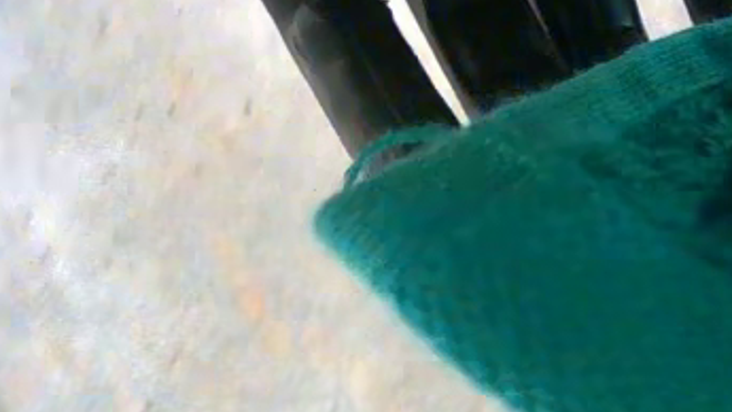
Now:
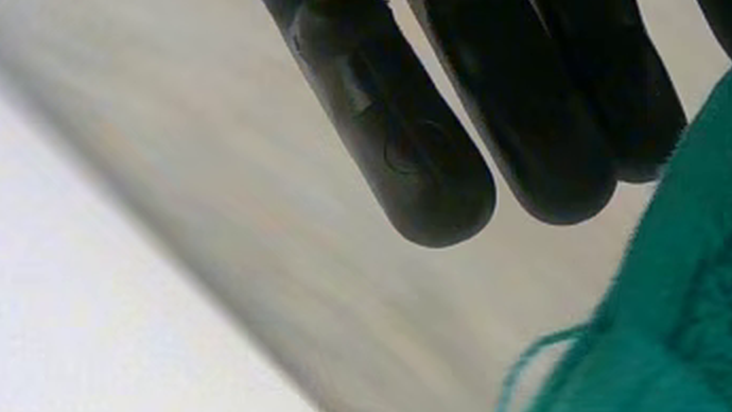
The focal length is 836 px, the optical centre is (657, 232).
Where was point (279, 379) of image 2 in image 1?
out of view
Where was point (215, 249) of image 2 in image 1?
out of view
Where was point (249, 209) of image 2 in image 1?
out of view
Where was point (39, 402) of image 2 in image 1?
out of view
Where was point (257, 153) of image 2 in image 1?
out of view
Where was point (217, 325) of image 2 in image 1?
out of view
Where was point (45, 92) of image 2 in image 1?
out of view
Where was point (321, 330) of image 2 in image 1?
out of view
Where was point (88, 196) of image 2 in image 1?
out of view
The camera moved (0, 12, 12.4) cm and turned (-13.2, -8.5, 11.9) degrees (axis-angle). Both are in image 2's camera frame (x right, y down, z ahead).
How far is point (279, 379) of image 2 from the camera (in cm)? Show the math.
In image 1: out of view, so can't triangulate
Depth by eye ≈ 58.1 cm
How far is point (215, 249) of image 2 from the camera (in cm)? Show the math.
In image 1: out of view, so can't triangulate
Depth by eye ≈ 61.6 cm
